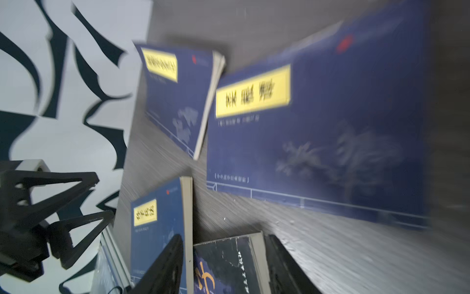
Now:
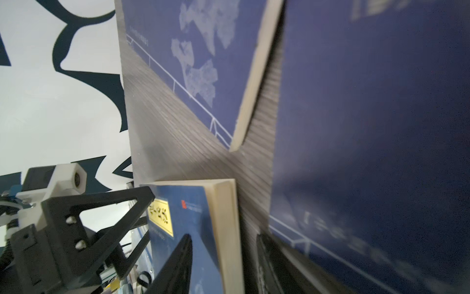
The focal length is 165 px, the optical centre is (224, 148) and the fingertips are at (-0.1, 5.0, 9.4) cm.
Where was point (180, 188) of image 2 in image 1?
[166, 184]
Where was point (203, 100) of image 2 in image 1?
[184, 141]
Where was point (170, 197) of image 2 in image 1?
[161, 192]
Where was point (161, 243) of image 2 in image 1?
[144, 233]
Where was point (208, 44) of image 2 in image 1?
[188, 123]
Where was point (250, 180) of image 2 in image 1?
[201, 172]
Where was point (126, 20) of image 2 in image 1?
[148, 106]
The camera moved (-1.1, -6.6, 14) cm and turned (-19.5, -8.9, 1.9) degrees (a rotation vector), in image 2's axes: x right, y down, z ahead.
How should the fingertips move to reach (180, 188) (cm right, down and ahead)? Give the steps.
Match in image 1: (166, 184)
Lens distortion: small
Corrected for the turn = (166, 184) rotated by (19.5, 8.9, -1.9) degrees = (195, 128)
Disparity in y = 128 - 188 = -60 px
Pixels from centre = 128 - 148 = -20 px
Depth = (focal length * move down - pixels from centre * move ahead) / disparity = (165 * (-6.6) - (-20) * 14) / (-60) = (-1089 - (-280)) / (-60) = -809 / (-60) = 13.5 cm
Right of the camera: about -3.6 cm
Down from the camera: about 3.0 cm
From the fingertips = (right, down, depth) - fingertips = (-3.6, 3.0, 13.5) - (-0.1, 5.0, 9.4) = (-3.5, -2.0, 4.1) cm
Between the fingers? no
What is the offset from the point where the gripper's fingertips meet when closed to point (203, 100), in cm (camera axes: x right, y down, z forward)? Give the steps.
Match in image 1: (184, 141)
Lens distortion: small, but non-square pixels can throw off triangulation
Depth by eye: about 9.5 cm
Right of the camera: about -1.2 cm
Down from the camera: about -2.6 cm
From the fingertips = (right, down, depth) - fingertips = (-1.2, -2.6, 9.5) - (-0.1, 5.0, 9.4) = (-1.1, -7.6, 0.1) cm
Between the fingers? no
